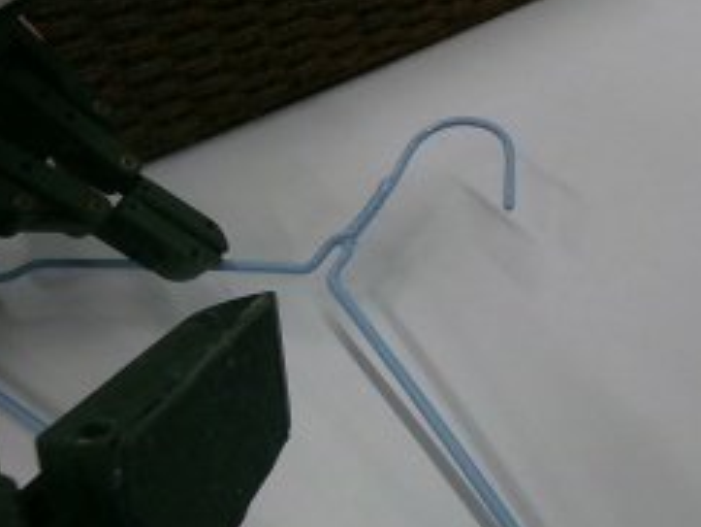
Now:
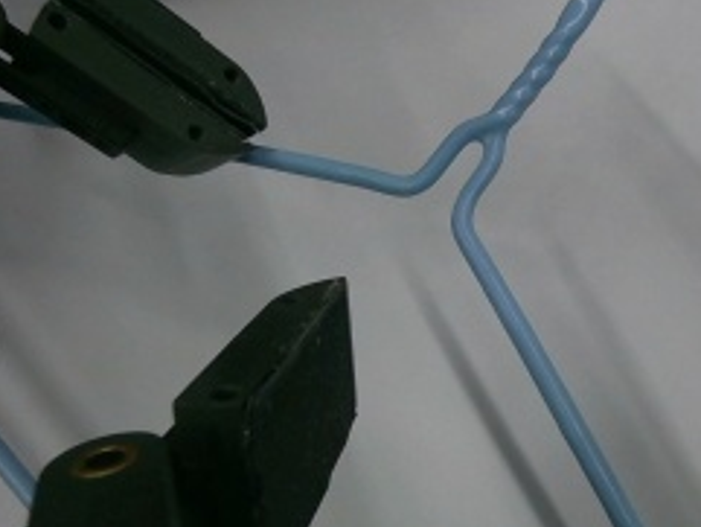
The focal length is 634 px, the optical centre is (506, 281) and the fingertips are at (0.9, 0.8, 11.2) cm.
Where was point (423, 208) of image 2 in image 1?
[314, 279]
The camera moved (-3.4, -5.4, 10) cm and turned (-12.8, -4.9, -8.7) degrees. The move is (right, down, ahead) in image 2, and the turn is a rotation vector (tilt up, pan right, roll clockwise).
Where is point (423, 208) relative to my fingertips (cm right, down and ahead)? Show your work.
Match in image 1: (314, 279)
Lens distortion: small
Without the rotation = (314, 279) rotated by (12.8, 4.9, 8.7) degrees = (380, 111)
Disparity in y = 111 − 208 = -97 px
Pixels from centre = 111 − 281 = -170 px
Depth = (focal length × move down − pixels from centre × move ahead) / disparity = (634 × (-5.4) − (-170) × 10) / (-97) = (-3423.6 − (-1700)) / (-97) = -1723.6 / (-97) = 17.8 cm
Right of the camera = (x − centre x) × depth / focal length = (423 − 506) × 17.8 / 634 = -2.3 cm
Down from the camera = (y − centre y) × depth / focal length = (208 − 281) × 17.8 / 634 = -2.0 cm
Offset = (right, down, depth) − fingertips = (-2.3, -2.0, 17.8) − (0.9, 0.8, 11.2) = (-3.2, -2.8, 6.6) cm
Would closing now pinch that exact spot? no
